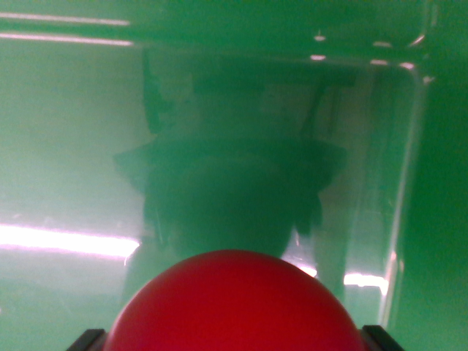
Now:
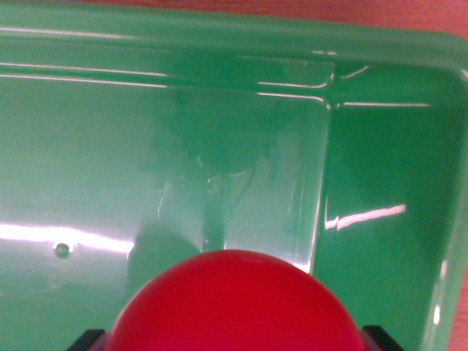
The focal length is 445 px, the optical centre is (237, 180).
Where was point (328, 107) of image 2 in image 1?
[425, 79]
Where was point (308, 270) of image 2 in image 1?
hidden
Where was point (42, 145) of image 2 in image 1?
out of view
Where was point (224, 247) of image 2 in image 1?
hidden
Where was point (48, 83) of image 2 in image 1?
out of view
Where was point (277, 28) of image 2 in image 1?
out of view
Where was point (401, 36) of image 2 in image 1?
out of view
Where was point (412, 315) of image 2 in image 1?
out of view
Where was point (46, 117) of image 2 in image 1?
out of view
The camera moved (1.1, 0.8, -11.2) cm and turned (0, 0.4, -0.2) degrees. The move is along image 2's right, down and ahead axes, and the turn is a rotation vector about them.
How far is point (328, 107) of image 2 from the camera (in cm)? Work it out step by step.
Match in image 1: (425, 79)
Lens distortion: small
With the camera's turn undone = (425, 79) rotated by (0, -0.4, 0.2) degrees = (422, 80)
Disparity in x = 422 - 328 = 94 px
Pixels from centre = 422 - 237 = 185 px
Depth = (focal length × move right - pixels from centre × move ahead) / disparity = (445 × 1.1 - 185 × (-11.2)) / 94 = (489.5 - (-2072)) / 94 = 2561.5 / 94 = 27.2 cm
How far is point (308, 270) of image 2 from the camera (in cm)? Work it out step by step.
Match in image 1: hidden, so can't triangulate
Estimated depth ≈ 31.0 cm
